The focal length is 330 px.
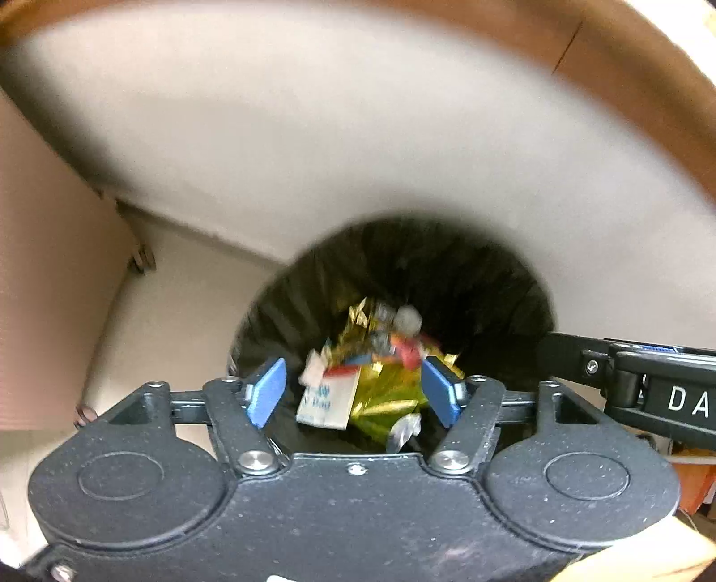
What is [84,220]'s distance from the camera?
0.43 m

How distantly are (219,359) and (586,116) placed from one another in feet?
2.20

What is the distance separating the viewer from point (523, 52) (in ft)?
0.40

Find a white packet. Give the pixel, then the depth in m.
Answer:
[326,398], 0.378 m

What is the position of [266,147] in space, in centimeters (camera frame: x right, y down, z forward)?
(-9.0, -13.8, 31.3)

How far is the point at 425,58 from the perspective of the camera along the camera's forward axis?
16.7 cm

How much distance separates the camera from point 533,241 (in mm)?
296

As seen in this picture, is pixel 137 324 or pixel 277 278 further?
pixel 137 324

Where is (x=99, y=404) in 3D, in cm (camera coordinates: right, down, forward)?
(-57.7, 27.4, 55.2)

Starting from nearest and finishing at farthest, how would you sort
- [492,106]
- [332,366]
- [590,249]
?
[492,106]
[590,249]
[332,366]

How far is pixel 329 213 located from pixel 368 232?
11.8cm

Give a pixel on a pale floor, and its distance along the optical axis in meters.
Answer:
[178,291], 0.646 meters

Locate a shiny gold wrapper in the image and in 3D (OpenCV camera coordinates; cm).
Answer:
[389, 389], at (3.9, 12.4, 37.5)

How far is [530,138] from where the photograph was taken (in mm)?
190

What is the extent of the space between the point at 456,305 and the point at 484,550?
1.208 ft

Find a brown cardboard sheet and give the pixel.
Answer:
(49,268)

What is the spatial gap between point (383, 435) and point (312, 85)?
355 mm

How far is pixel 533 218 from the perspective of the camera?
0.27 meters

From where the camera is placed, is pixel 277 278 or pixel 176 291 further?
pixel 176 291

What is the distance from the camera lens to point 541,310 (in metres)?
0.29

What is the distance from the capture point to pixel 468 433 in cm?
6.6

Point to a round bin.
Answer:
(492, 286)
